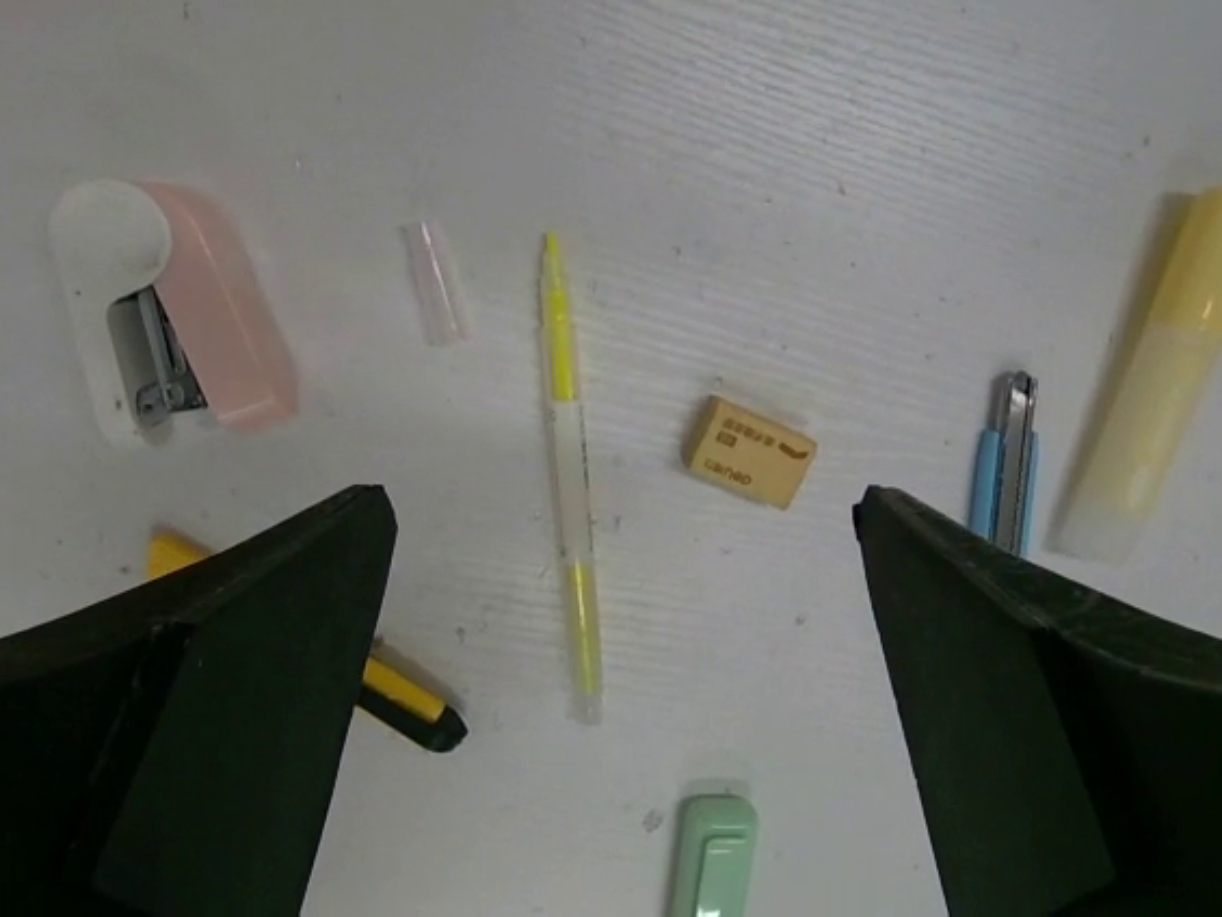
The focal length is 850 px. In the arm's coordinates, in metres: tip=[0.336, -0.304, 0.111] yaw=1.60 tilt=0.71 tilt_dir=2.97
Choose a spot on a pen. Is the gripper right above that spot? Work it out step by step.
Pen: pixel (556, 323)
Spot straight below the gripper: (581, 403)
Offset right in the picture ~ -0.006 m
Offset up in the picture ~ 0.023 m
Picture right, in the arm's axes = (cos(yaw), sin(yaw)) = (cos(1.60), sin(1.60)) = (-0.029, 1.000)
Picture up, in the arm's axes = (-sin(yaw), cos(yaw)) = (-1.000, -0.029)
Move = offset right * picture right + offset up * picture up = -0.006 * (-0.029, 1.000) + 0.023 * (-1.000, -0.029) = (-0.023, -0.007) m
New position = tip + move = (0.336, -0.304) + (-0.023, -0.007) = (0.313, -0.311) m
Distance to move = sqrt((-0.023)**2 + (-0.007)**2) = 0.024 m
Lined up (within 0.02 m)? 0.024 >= 0.02, so no
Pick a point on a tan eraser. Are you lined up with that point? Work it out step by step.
Tan eraser: pixel (740, 450)
Spot straight below the gripper: (581, 403)
Offset right in the picture ~ 0.044 m
Offset up in the picture ~ -0.013 m
Picture right, in the arm's axes = (cos(yaw), sin(yaw)) = (cos(1.60), sin(1.60)) = (-0.029, 1.000)
Picture up, in the arm's axes = (-sin(yaw), cos(yaw)) = (-1.000, -0.029)
Move = offset right * picture right + offset up * picture up = 0.044 * (-0.029, 1.000) + (-0.013) * (-1.000, -0.029) = (0.012, 0.044) m
New position = tip + move = (0.336, -0.304) + (0.012, 0.044) = (0.348, -0.260) m
Distance to move = sqrt(0.012**2 + 0.044**2) = 0.046 m
Lined up (within 0.02 m)? 0.046 >= 0.02, so no
